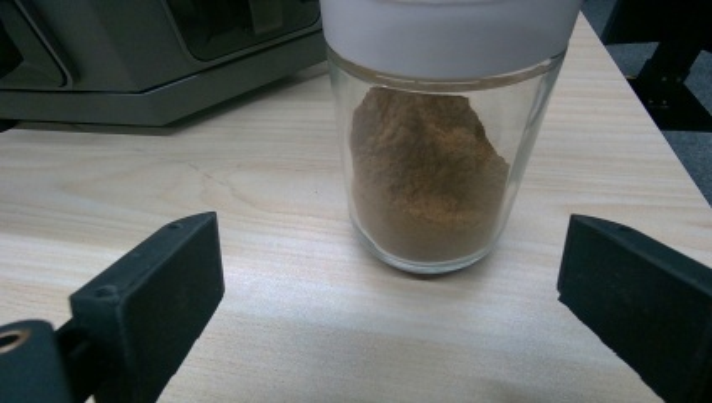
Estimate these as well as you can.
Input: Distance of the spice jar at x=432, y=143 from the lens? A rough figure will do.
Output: 10 cm
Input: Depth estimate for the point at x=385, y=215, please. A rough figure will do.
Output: 13 cm
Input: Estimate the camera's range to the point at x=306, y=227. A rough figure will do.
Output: 18 cm
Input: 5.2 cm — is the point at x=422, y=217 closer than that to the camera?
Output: No
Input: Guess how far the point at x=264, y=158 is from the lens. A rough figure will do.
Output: 22 cm
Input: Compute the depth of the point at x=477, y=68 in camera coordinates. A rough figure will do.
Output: 9 cm
